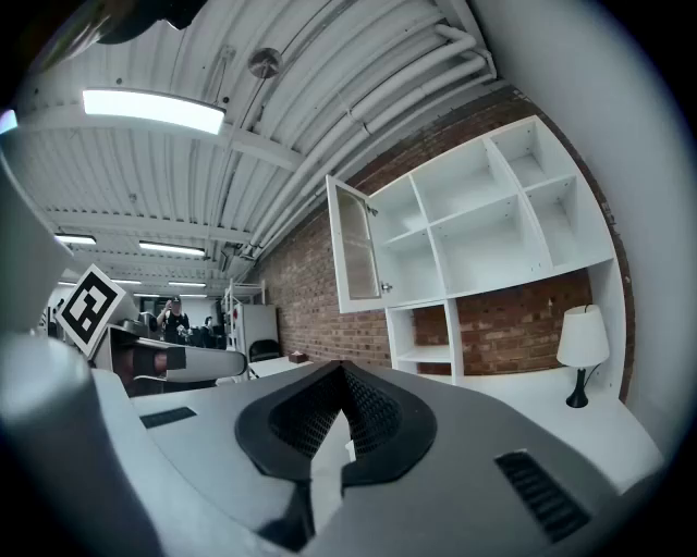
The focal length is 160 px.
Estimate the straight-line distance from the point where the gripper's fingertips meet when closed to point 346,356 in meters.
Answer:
1.394

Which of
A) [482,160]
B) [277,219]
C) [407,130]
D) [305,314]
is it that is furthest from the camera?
[277,219]

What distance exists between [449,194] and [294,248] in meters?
1.897

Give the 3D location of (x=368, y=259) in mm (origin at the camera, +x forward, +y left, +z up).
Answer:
(770, -97, 88)

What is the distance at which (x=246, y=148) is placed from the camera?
42.48 inches

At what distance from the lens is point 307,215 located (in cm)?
199.9

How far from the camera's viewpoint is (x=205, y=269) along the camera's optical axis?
3.369 metres

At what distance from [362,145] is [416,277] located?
47.22 inches

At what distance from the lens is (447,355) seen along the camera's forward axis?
62.0 cm

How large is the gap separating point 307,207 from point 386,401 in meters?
2.142

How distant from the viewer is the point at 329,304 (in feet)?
5.107

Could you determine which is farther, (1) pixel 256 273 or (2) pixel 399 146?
(1) pixel 256 273

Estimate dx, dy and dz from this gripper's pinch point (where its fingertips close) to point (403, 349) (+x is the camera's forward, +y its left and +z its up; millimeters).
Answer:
(678, -292, -316)

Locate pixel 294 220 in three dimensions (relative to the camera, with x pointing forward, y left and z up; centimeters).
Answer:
(211.5, 72.7, 78.8)

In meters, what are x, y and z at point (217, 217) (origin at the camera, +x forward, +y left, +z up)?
(2.145, 2.095, 0.982)

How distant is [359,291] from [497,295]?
0.701 meters

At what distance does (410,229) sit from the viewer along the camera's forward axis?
0.950m

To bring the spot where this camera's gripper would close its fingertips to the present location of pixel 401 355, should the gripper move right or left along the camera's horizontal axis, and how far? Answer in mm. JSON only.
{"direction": "right", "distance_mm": 270}

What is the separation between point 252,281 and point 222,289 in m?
1.327

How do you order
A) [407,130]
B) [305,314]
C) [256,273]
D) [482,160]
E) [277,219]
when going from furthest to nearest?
[256,273], [277,219], [305,314], [407,130], [482,160]

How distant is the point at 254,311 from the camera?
210.4cm

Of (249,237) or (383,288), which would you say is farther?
(249,237)

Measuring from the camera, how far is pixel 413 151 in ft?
3.373

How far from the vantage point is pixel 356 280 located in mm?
682

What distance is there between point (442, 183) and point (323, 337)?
158.9 cm

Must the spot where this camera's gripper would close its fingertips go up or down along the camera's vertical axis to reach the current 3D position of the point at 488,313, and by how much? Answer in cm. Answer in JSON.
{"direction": "down", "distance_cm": 13.0}

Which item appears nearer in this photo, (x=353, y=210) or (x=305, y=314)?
(x=353, y=210)
